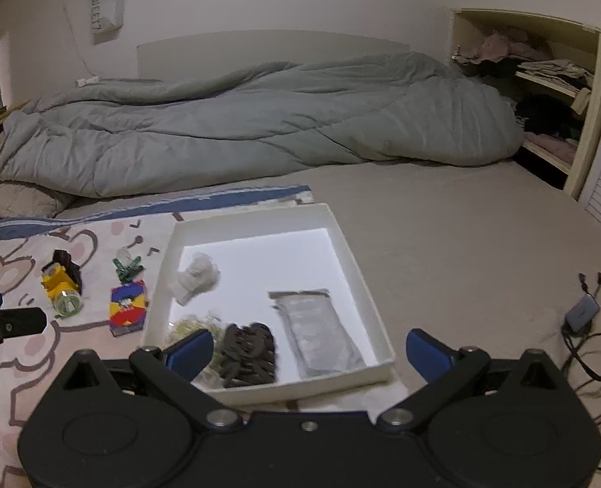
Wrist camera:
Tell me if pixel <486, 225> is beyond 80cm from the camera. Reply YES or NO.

NO

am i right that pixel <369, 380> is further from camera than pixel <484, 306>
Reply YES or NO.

NO

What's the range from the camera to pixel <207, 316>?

~38.3cm

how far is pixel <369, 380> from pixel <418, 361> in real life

~20.3cm

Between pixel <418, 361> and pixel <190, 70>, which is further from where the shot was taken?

pixel <190, 70>

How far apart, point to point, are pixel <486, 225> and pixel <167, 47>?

~124.4cm

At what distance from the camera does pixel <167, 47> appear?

~91.4cm

